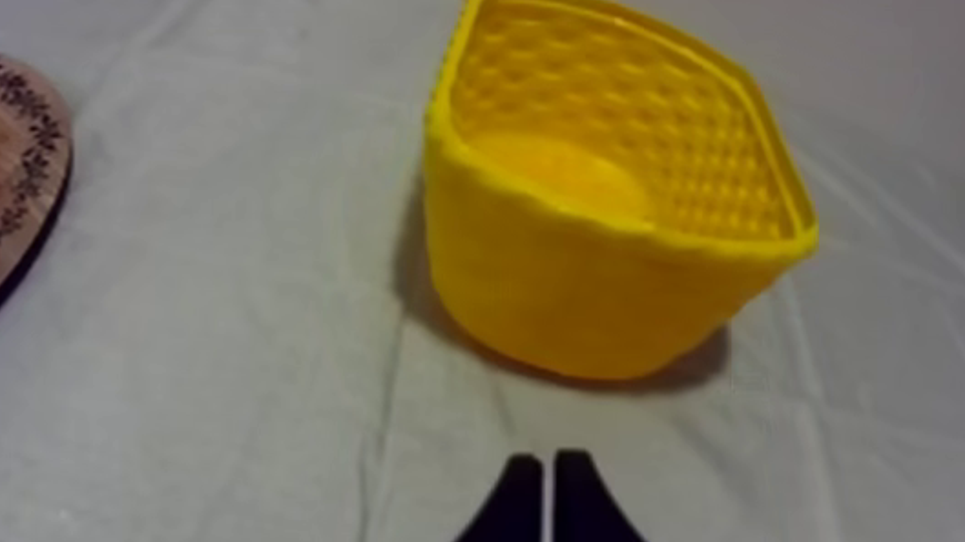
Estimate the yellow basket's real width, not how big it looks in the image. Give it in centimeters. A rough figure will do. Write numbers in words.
fifteen centimetres
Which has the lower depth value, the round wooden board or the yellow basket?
the round wooden board
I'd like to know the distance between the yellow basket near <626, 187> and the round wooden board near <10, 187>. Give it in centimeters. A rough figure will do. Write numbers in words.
thirty-six centimetres
